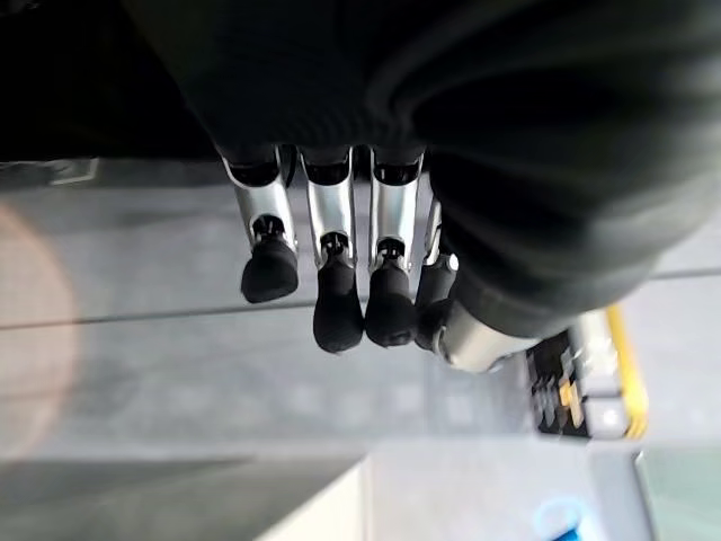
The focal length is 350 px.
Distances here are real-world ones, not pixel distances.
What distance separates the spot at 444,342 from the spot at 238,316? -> Approximately 437 mm.
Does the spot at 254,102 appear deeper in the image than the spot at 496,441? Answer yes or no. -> No.
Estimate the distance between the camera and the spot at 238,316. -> About 499 mm from the camera.
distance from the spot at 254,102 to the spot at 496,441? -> About 471 mm, straight-line.
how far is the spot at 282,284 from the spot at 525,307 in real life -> I get 94 mm.
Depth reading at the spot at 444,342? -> Around 115 mm.
